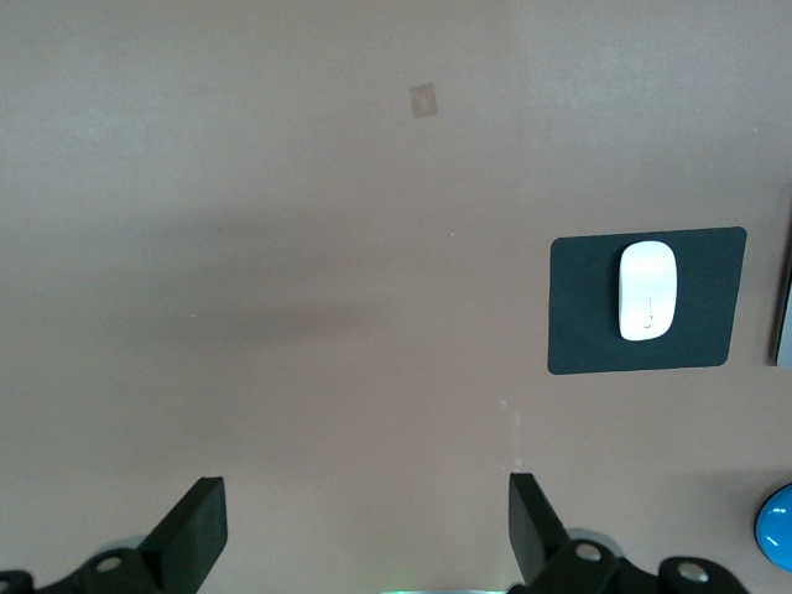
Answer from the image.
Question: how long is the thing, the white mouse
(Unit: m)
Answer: 0.107 m

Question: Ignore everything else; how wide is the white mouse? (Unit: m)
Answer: 0.059 m

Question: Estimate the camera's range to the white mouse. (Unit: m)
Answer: 0.496 m

